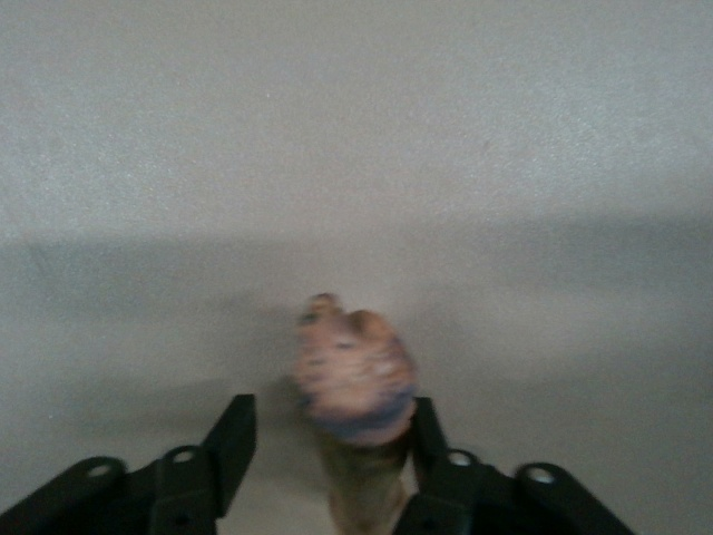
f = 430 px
- the point at <554, 221> depth estimate: 17 cm
- camera-to-point at <501, 388> distance: 18 cm
- dist the point at <563, 280> to the point at <179, 289>: 15 cm
- range to the point at <574, 313>: 18 cm
- the point at <501, 388> to the point at <285, 90> dist: 15 cm
- the point at <179, 289> camera distance: 17 cm
- the point at <285, 90> z distance from camera: 16 cm
